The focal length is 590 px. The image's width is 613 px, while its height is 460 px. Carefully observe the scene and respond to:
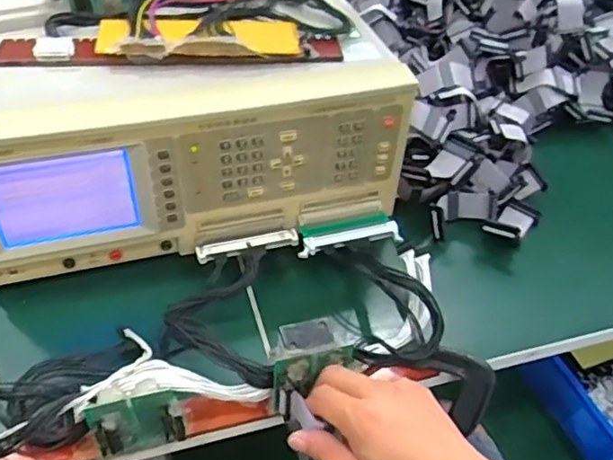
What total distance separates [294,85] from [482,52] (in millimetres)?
385

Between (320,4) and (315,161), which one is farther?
(320,4)

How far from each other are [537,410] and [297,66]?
0.993 m

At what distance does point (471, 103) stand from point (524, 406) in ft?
2.505

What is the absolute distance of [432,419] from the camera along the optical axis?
0.418 m

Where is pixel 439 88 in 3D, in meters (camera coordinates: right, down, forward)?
(0.172, -0.184, 0.771)

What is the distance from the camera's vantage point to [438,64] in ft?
2.551

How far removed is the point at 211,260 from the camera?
0.574 m

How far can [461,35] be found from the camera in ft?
2.735

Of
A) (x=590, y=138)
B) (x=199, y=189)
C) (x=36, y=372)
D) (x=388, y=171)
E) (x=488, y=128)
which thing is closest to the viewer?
(x=36, y=372)

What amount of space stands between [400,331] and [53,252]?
0.339 metres

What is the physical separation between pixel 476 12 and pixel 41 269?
2.162ft

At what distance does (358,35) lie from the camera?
2.021 ft

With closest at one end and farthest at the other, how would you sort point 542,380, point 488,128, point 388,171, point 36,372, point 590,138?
point 36,372 < point 388,171 < point 488,128 < point 590,138 < point 542,380

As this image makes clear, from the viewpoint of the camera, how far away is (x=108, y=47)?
527 millimetres

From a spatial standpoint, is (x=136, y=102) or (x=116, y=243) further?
(x=116, y=243)

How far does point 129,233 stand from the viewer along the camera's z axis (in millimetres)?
577

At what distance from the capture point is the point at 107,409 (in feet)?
1.397

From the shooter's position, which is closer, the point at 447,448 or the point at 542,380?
the point at 447,448

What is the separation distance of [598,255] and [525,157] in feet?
1.358

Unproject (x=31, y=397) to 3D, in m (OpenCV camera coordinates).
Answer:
(-0.215, 0.130, 0.462)

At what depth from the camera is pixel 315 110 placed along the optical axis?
53.6cm

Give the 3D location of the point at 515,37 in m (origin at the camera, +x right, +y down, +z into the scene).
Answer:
(0.286, -0.265, 0.812)
